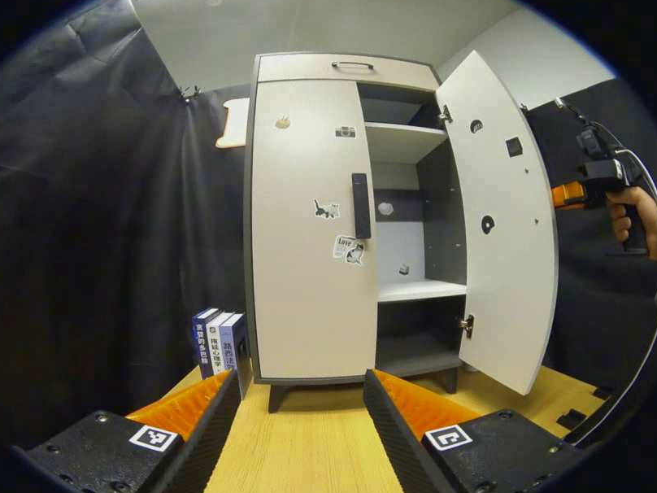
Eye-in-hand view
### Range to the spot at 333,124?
I'd say 0.509 metres.

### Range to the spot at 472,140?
I'd say 0.455 metres.

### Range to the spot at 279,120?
I'd say 0.499 metres.

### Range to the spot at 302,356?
I'd say 0.489 metres.

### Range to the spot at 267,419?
I'd say 0.465 metres.

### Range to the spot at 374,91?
I'd say 0.585 metres.

